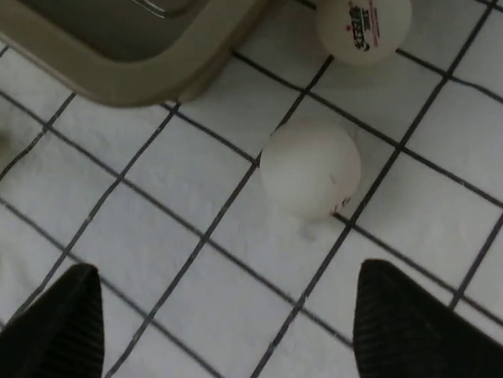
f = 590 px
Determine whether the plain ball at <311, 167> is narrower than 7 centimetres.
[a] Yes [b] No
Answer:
a
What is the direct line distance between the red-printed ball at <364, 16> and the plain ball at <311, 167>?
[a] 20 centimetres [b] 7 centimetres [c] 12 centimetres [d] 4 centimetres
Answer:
b
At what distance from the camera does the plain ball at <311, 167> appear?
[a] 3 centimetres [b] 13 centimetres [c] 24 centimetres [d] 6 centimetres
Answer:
c
